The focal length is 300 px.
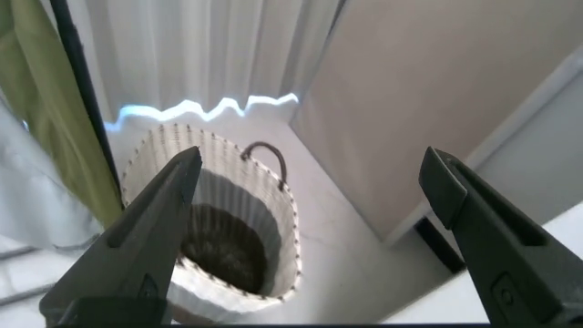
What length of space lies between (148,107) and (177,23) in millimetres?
431

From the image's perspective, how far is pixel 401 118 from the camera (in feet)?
3.592

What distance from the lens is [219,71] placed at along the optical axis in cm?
139.5

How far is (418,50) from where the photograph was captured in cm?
100.4

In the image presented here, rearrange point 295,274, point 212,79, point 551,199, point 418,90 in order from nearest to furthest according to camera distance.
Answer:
point 295,274 → point 551,199 → point 418,90 → point 212,79

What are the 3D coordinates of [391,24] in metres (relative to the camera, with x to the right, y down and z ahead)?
(0.374, -0.511, 1.073)

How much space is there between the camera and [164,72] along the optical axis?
4.167 ft

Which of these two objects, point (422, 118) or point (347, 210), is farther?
point (347, 210)

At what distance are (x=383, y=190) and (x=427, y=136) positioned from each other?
0.970 ft

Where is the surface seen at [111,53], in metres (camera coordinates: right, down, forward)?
(-0.675, -0.419, 1.110)

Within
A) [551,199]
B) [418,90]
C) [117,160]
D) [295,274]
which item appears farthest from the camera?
[117,160]

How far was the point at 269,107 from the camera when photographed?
5.489 ft

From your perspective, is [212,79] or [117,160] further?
[212,79]

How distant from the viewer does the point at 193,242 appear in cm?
103.0

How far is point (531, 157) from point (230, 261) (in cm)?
96.8

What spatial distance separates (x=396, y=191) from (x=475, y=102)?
42.6 cm

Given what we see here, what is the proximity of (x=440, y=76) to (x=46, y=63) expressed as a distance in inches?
39.70

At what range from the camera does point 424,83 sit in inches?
39.59

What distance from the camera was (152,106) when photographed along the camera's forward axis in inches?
54.15

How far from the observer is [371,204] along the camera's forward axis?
1267mm

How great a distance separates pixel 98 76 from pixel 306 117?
0.919 meters

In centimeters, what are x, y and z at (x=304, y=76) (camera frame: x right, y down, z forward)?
(9.0, -50.7, 170.9)

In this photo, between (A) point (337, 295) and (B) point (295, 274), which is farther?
(A) point (337, 295)
